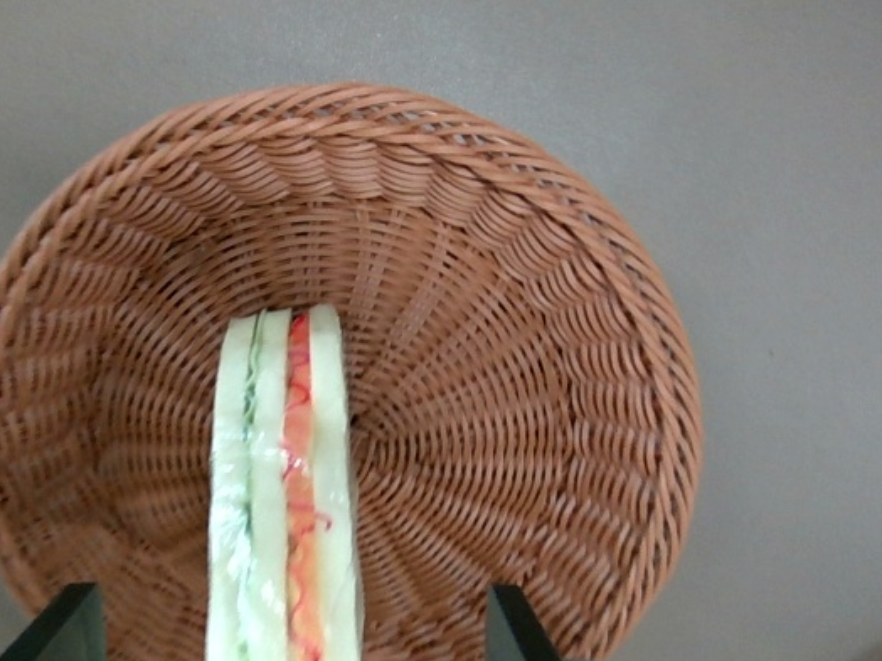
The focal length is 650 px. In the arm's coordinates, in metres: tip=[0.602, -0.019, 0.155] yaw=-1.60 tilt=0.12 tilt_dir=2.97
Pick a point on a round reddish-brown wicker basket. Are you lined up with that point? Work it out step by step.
Round reddish-brown wicker basket: at (529, 434)
Where the gripper would land: (315, 480)
Gap right in the image ≈ 0.092 m
Gap up in the image ≈ -0.009 m, after correcting for the viewing angle (in raw pixels, the point is above the landing spot)
Image right, in the arm's axes = (cos(yaw), sin(yaw)) = (cos(-1.60), sin(-1.60)) = (-0.029, -1.000)
Image up, in the arm's axes = (-sin(yaw), cos(yaw)) = (1.000, -0.029)
Move = gap right × image right + gap up × image up = 0.092 × (-0.029, -1.000) + (-0.009) × (1.000, -0.029) = (-0.012, -0.092) m
Goal = tip + move = (0.602, -0.019) + (-0.012, -0.092) = (0.590, -0.111) m
Length of the move = √((-0.012)² + (-0.092)²) = 0.093 m
Lined up (within 0.02 m)? 0.093 ≥ 0.02, so no
